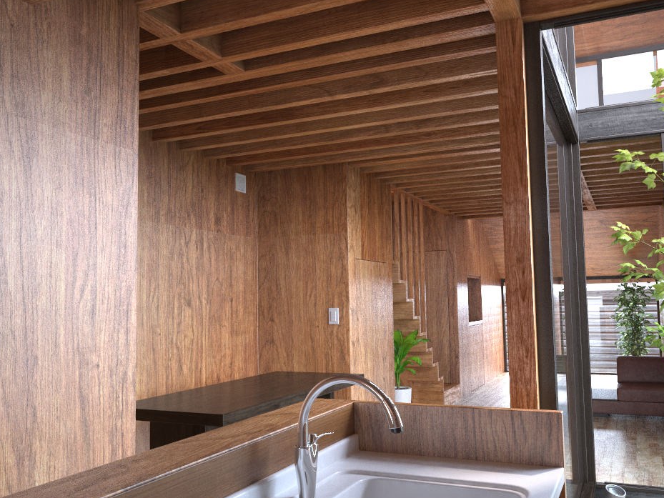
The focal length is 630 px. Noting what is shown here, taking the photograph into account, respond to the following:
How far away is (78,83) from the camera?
2.03 m

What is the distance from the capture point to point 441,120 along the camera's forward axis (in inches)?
155

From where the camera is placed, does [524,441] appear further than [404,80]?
No

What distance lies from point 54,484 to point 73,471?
1.02m

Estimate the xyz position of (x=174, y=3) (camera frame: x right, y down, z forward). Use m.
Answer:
(-0.62, -0.97, 2.52)

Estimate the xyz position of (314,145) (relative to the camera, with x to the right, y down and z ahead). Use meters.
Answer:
(-0.12, -0.71, 4.36)

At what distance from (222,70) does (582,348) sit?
2901mm

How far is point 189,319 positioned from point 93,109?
2565 mm

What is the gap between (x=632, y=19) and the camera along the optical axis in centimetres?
420

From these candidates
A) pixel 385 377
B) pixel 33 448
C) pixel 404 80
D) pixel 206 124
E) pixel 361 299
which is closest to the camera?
pixel 33 448

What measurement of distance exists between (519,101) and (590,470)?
281 centimetres

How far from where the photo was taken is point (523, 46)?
2434 millimetres

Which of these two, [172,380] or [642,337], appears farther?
[642,337]

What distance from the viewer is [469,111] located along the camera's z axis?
11.9 ft

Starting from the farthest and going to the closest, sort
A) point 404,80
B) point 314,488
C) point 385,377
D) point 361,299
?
point 385,377 > point 361,299 > point 404,80 > point 314,488

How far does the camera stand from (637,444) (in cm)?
518

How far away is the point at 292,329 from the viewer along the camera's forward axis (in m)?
5.10

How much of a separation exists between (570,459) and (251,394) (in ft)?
5.80

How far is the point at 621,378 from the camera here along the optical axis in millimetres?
6682

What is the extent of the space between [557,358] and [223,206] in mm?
2790

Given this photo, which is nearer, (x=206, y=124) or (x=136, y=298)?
(x=136, y=298)

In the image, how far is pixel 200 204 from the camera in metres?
4.63

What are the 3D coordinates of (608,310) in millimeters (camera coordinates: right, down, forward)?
(4378, 973, 9925)
